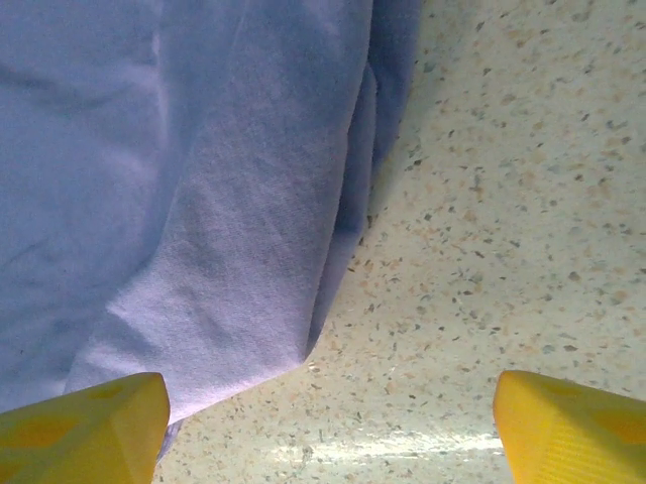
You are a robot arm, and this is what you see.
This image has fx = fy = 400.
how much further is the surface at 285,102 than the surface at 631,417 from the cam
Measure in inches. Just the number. 2
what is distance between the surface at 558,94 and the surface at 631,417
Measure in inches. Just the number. 4
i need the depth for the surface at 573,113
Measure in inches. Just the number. 5
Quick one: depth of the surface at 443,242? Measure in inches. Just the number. 6
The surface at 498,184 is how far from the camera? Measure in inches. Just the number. 5
